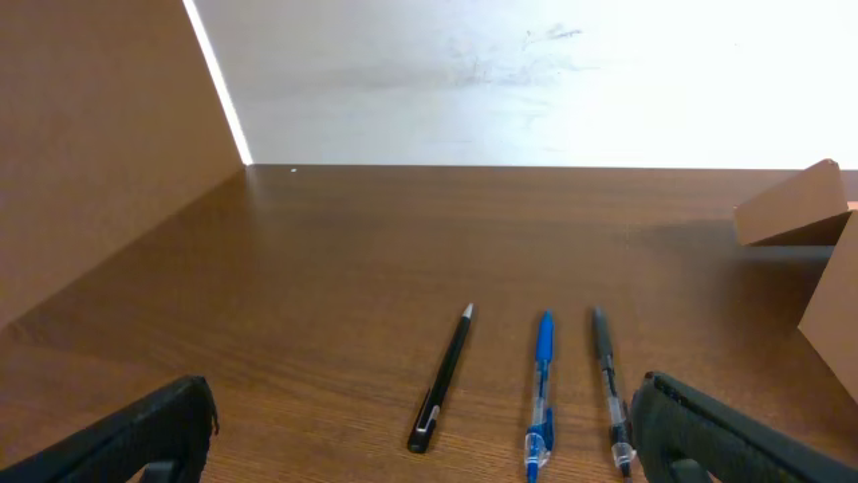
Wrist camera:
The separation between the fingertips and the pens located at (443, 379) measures 22.6 centimeters.
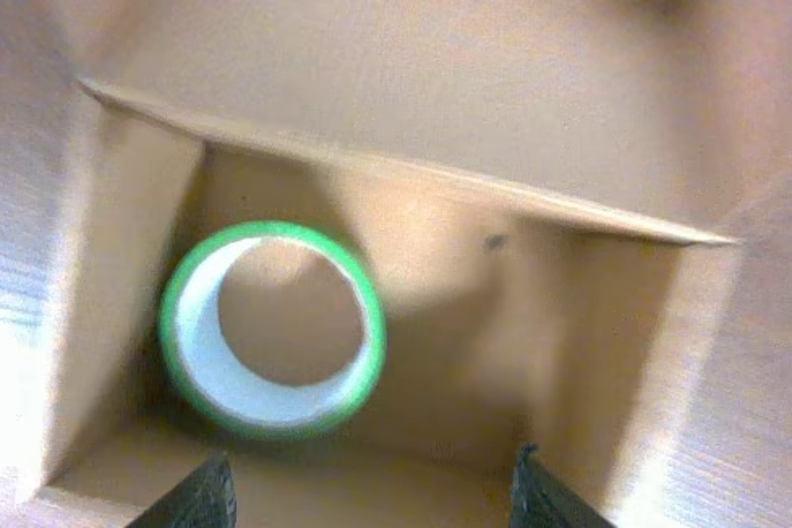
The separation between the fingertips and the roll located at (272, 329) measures 17.4 centimeters.
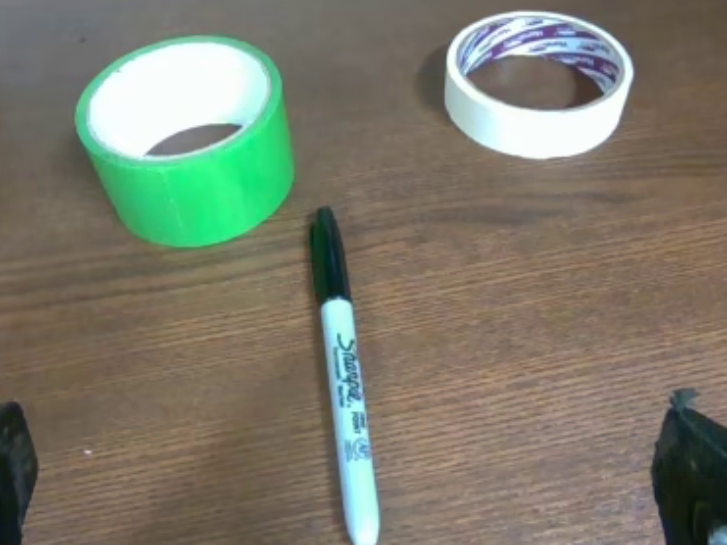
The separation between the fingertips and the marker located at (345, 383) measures 13.5 centimeters.
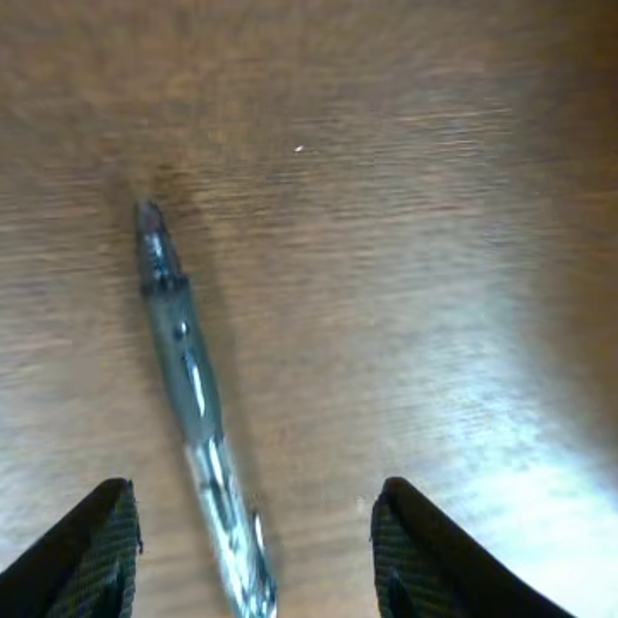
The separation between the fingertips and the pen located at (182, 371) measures 4.3 centimeters.
